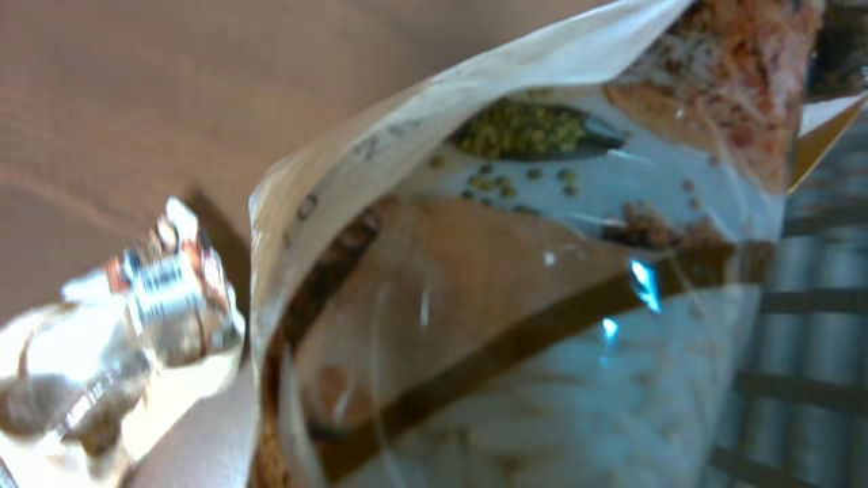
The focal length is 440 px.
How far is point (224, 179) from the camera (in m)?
0.322
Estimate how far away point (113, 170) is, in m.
0.312
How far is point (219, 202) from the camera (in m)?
0.319
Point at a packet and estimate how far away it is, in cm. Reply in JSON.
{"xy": [115, 354], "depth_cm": 26.2}
